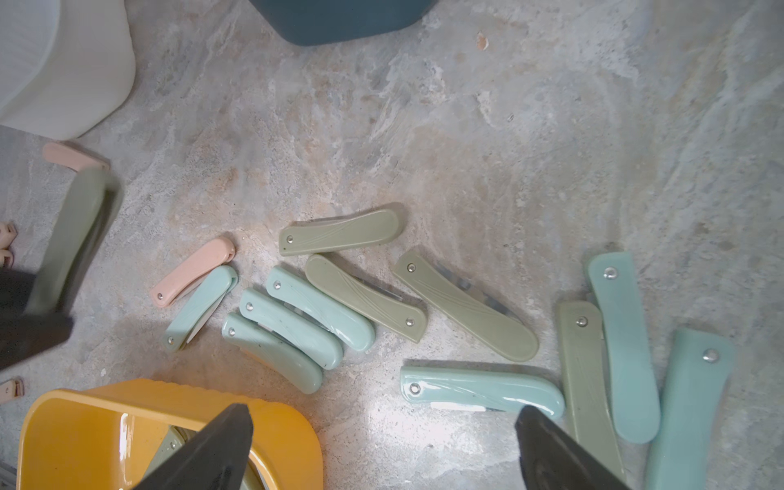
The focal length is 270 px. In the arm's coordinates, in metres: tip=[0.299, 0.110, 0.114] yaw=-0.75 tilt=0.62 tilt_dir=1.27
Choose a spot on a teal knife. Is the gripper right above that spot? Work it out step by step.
Teal knife: at (450, 388)
Spot straight below the gripper: (425, 349)
Offset right in the picture ≈ 0.018 m
Offset up in the picture ≈ -0.019 m
Picture right, in the arm's axes = (cos(yaw), sin(yaw)) = (cos(-0.75), sin(-0.75)) = (0.732, -0.682)
Picture up, in the arm's axes = (-sin(yaw), cos(yaw)) = (0.682, 0.732)
Move = offset right × picture right + offset up × picture up = 0.018 × (0.732, -0.682) + (-0.019) × (0.682, 0.732) = (0.000, -0.026) m
New position = tip + move = (0.299, 0.110) + (0.000, -0.026) = (0.299, 0.084) m
Distance to move = √(0.000² + (-0.026)²) = 0.026 m
Lined up (within 0.02 m)? 0.026 ≥ 0.02, so no
